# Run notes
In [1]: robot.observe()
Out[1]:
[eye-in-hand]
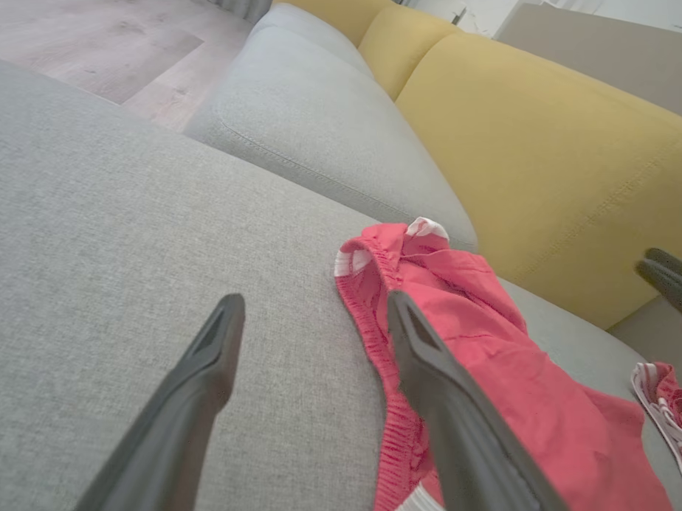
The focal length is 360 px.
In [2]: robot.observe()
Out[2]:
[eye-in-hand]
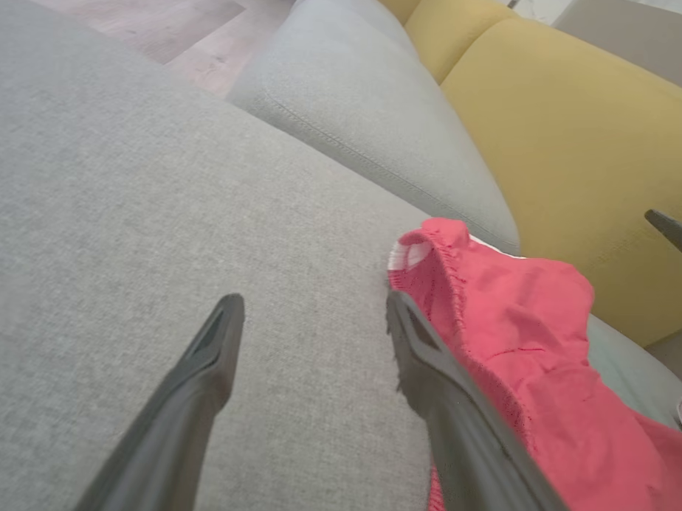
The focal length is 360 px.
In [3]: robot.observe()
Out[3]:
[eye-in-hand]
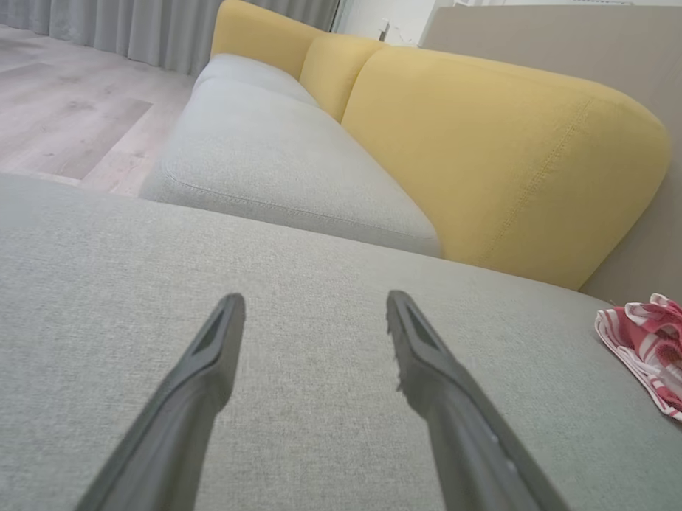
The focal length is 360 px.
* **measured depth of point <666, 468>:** 29.3 centimetres.
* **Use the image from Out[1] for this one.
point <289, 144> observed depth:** 54.8 centimetres.
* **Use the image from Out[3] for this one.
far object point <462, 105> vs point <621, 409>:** Point <462, 105>.
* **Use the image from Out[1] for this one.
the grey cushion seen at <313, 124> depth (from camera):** 61.7 centimetres.
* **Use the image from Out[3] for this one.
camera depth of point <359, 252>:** 44.3 centimetres.
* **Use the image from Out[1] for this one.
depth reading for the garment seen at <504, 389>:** 26.9 centimetres.
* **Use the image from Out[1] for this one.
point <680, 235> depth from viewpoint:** 61.8 centimetres.
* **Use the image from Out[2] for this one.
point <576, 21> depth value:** 144.9 centimetres.
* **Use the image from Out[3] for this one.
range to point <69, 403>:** 16.7 centimetres.
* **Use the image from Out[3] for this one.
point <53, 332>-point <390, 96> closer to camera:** Point <53, 332>.
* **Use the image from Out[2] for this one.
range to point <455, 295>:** 19.8 centimetres.
